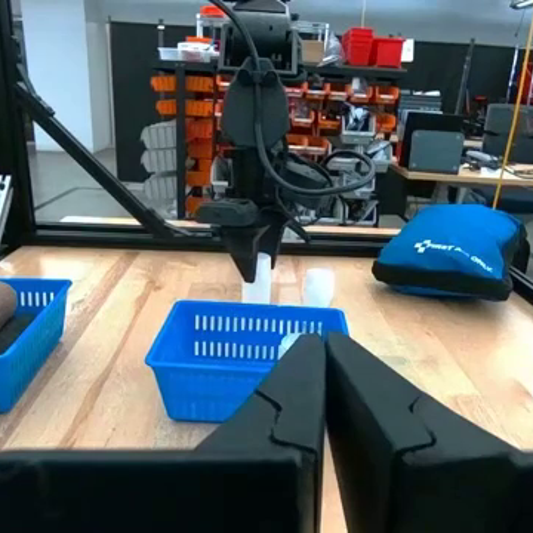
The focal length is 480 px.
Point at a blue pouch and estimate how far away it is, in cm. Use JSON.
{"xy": [446, 258], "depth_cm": 57.9}
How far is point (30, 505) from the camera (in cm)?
3.7
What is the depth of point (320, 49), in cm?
213.7
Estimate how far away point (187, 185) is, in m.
2.838
